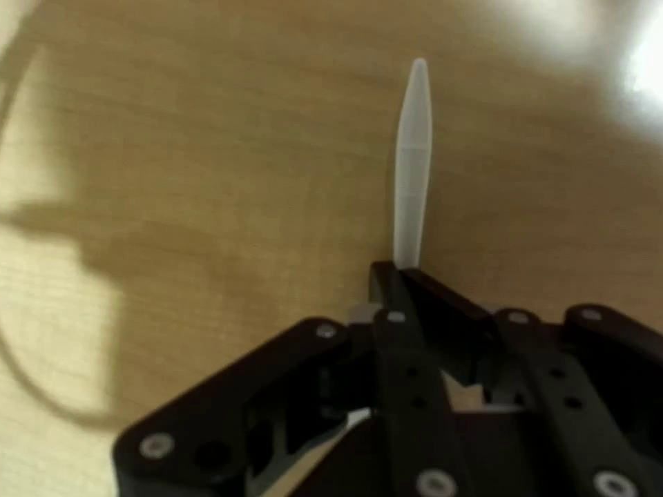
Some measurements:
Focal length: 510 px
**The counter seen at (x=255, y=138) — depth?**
The camera is 0.172 metres from the counter seen at (x=255, y=138).

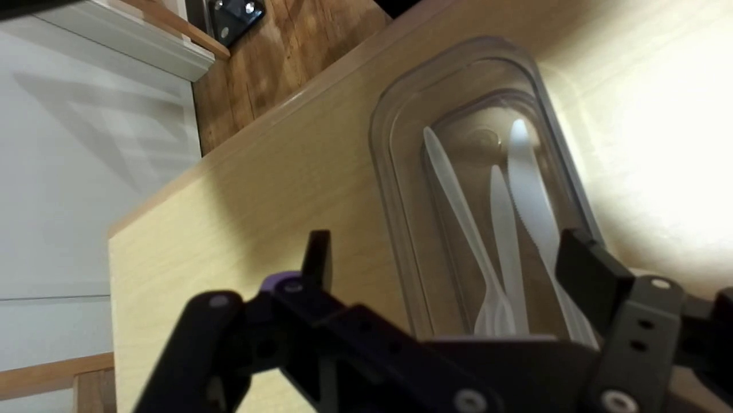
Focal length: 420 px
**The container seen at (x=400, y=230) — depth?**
The camera is 0.250 metres from the container seen at (x=400, y=230).

